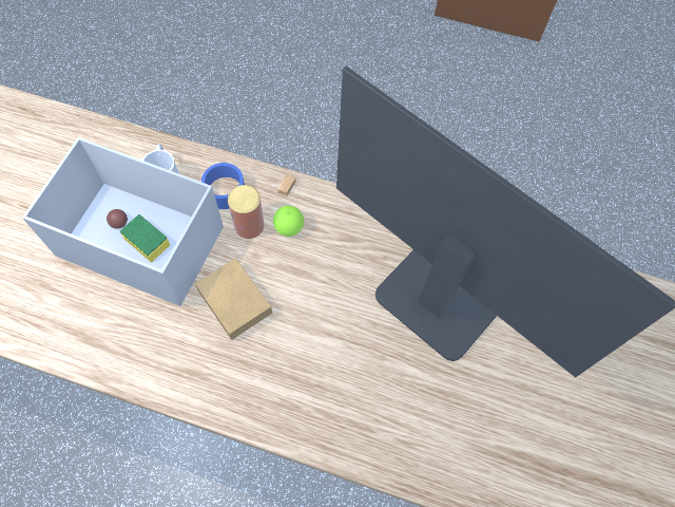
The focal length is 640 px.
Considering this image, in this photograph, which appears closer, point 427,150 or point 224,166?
point 427,150

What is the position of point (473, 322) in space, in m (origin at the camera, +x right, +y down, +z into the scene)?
(0.274, 0.140, 1.307)

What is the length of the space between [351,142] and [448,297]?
13.51 inches

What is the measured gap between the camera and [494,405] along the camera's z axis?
124.7 centimetres

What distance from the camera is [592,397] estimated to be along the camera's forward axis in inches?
49.57

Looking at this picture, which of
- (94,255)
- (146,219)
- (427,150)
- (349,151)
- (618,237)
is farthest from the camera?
(618,237)

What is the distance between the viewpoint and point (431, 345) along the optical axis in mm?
1285

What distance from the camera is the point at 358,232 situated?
1.40 m

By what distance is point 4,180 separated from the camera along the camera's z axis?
143.0 centimetres

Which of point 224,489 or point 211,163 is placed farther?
point 224,489

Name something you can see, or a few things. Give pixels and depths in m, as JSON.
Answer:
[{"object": "monitor", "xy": [480, 244], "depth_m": 1.046}, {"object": "can", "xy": [246, 211], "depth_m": 1.277}, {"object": "box", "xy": [233, 298], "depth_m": 1.283}, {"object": "ball", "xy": [116, 219], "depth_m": 1.349}]

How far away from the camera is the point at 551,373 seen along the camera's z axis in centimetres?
127.7

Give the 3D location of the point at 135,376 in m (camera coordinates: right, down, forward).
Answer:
(-0.396, 0.241, 1.249)

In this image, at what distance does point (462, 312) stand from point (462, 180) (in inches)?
17.09

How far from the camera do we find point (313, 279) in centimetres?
134.9

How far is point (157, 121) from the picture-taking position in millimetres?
2639

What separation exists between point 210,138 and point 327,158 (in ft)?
1.60

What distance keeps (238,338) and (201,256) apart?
0.622ft
